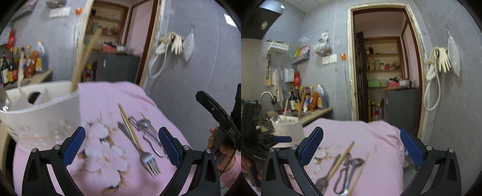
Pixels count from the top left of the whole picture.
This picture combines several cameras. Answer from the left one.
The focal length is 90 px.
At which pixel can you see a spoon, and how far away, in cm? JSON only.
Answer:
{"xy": [145, 123], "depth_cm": 26.0}

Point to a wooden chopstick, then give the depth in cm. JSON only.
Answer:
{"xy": [129, 125], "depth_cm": 25.0}

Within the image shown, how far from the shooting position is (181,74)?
2.226ft

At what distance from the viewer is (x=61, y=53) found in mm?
542

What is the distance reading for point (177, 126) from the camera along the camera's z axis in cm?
73.8

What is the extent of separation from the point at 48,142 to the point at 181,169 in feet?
0.571

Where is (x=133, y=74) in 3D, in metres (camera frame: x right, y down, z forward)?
(0.191, -0.411, 1.344)

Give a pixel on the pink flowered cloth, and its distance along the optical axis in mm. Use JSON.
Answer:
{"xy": [105, 102], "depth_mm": 320}

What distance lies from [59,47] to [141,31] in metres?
1.237

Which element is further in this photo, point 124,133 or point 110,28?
point 110,28

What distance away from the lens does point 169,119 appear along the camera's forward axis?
831 mm

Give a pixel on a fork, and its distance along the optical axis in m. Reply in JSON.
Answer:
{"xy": [142, 153], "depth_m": 0.176}

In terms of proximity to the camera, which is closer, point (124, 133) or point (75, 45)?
point (124, 133)

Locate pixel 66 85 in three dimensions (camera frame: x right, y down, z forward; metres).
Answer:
(-0.090, -0.027, 0.132)

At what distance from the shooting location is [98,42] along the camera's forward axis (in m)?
1.635

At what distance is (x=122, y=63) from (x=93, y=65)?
2.356 ft

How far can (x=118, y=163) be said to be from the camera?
0.154 metres

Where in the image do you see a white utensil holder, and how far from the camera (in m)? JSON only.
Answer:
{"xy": [45, 114], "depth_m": 0.084}

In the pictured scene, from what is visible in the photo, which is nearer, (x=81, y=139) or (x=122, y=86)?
(x=81, y=139)

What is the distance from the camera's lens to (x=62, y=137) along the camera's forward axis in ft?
0.396

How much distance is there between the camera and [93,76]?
66.79 inches

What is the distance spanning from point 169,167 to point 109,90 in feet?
1.148
